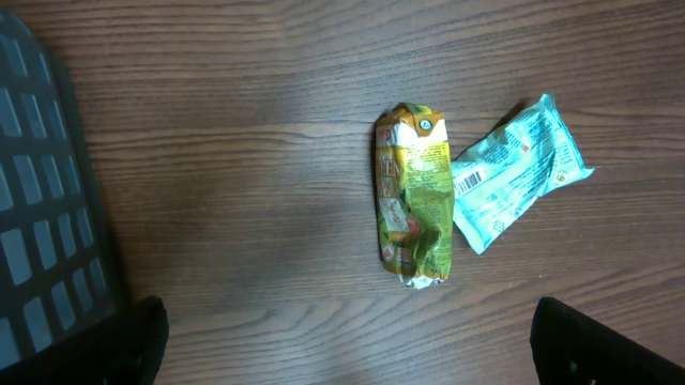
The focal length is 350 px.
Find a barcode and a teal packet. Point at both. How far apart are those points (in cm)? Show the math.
Barcode: at (472, 181), depth ~ 29.4 cm
Teal packet: at (524, 162), depth ~ 29.5 cm
Gap across the image ~ 4.8 cm
Depth gap = 29.5 - 29.4 = 0.1 cm
Straight-line distance = sqrt(gap across the image**2 + depth gap**2) = sqrt(4.8**2 + 0.1**2) = 4.8 cm
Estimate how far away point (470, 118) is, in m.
0.310
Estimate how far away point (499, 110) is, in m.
0.313
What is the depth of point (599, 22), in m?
0.315
